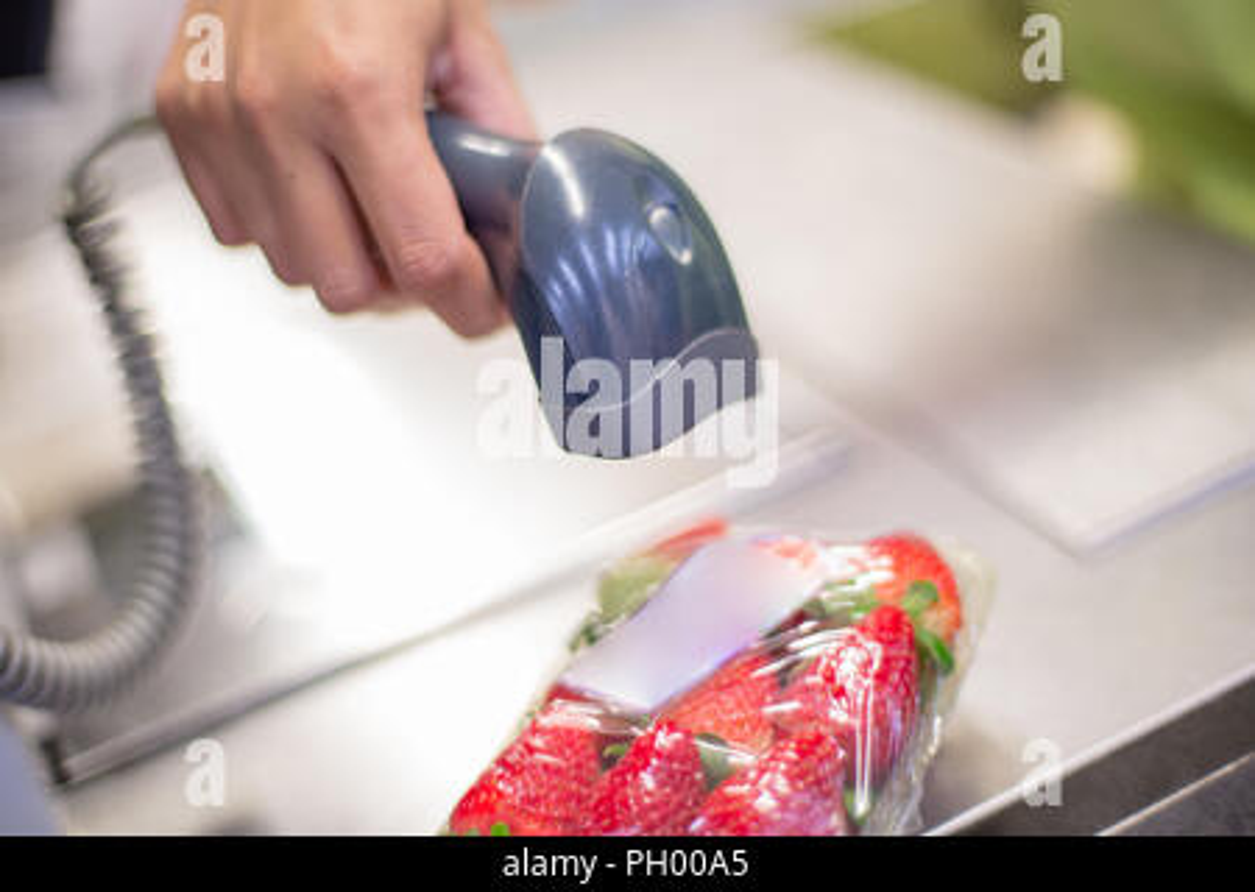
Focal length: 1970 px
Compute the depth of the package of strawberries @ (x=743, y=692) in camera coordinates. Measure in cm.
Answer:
Approximately 49.5 cm.
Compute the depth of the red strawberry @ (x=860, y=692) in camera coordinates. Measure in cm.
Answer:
Approximately 48.3 cm.
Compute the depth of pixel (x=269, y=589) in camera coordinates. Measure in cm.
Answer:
Approximately 65.3 cm.
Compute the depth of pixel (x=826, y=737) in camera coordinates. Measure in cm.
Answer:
Approximately 47.4 cm.
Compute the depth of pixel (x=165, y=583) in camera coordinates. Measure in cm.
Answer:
Approximately 62.7 cm.
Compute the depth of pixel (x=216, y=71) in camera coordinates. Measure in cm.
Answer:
Approximately 52.7 cm.
